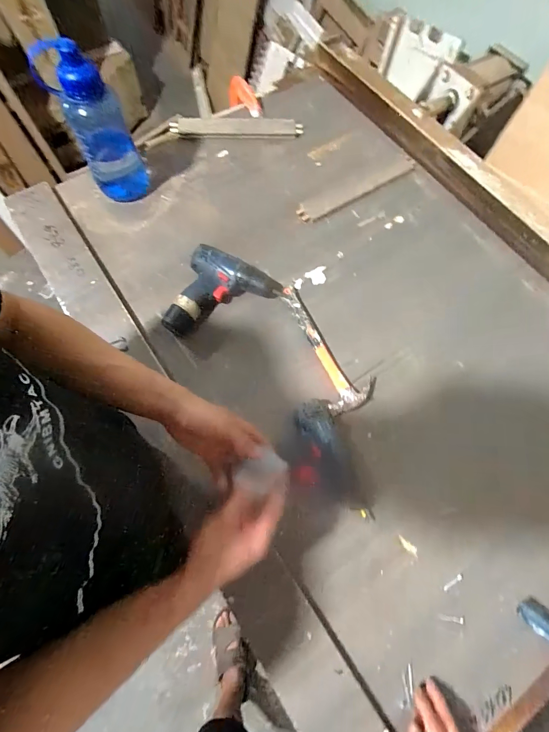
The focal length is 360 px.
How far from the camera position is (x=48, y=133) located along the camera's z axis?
1.41 m

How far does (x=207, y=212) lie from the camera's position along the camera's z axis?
777mm

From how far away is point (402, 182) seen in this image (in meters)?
0.83

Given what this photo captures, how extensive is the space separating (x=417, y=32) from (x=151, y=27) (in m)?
1.64

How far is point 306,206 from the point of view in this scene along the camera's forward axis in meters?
0.79

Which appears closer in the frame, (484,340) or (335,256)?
(484,340)

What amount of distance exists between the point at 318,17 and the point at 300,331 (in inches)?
53.80

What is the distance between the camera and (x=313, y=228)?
30.81 inches

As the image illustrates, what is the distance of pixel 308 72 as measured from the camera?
984 millimetres

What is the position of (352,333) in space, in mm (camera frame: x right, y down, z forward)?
(150, -63, 697)

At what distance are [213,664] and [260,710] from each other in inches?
7.82

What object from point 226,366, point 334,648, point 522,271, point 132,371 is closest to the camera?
point 132,371

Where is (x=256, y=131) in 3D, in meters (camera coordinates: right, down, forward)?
(-0.042, -0.556, 0.856)

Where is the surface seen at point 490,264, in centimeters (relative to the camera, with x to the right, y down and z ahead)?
(44.4, -20.9, 74.1)

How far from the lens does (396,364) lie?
678 mm

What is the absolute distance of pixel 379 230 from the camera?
79.4 centimetres

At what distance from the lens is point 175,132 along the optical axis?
843 millimetres

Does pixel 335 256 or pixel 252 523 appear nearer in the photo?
pixel 252 523

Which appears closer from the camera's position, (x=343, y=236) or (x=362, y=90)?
(x=343, y=236)

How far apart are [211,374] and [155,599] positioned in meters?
0.37

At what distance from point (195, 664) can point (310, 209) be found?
4.503ft

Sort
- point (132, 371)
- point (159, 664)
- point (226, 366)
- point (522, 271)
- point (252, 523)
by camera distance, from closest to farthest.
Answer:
point (252, 523)
point (132, 371)
point (226, 366)
point (522, 271)
point (159, 664)

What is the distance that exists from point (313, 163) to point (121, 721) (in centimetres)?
175.0
